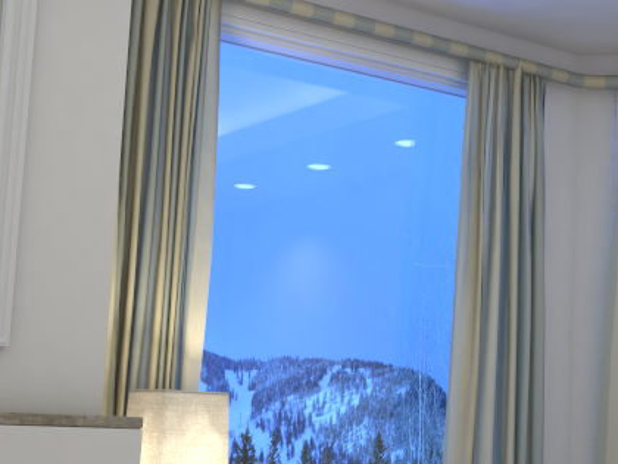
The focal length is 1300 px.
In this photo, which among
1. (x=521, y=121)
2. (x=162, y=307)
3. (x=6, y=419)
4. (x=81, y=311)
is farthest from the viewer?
(x=521, y=121)

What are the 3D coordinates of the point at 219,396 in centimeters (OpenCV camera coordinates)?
(-23, 42, 340)

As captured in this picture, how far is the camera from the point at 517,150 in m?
4.37

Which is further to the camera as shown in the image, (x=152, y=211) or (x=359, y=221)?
(x=359, y=221)

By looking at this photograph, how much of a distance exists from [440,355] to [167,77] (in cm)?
131

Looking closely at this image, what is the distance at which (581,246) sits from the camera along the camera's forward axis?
4574 millimetres

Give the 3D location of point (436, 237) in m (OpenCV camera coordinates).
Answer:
(0.43, 0.02, 4.35)

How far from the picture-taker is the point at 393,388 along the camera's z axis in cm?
420

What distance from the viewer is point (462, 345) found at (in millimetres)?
4185

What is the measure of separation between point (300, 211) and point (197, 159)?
0.47 m

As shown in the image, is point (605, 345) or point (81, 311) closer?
point (81, 311)

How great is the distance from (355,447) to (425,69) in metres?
1.25

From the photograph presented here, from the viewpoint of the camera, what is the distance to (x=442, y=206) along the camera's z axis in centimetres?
438

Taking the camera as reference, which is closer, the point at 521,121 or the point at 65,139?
the point at 65,139

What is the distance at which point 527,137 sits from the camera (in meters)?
4.42

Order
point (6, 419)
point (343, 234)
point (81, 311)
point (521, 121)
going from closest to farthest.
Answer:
1. point (6, 419)
2. point (81, 311)
3. point (343, 234)
4. point (521, 121)

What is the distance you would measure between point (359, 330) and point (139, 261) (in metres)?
0.83

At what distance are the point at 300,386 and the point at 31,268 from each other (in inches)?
45.1

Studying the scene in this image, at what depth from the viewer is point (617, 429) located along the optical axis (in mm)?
4371

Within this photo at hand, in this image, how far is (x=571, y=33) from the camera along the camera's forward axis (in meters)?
4.43

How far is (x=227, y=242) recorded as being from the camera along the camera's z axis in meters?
3.95

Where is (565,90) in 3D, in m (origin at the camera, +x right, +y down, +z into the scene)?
(0.92, -0.51, 4.63)

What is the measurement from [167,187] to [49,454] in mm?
938
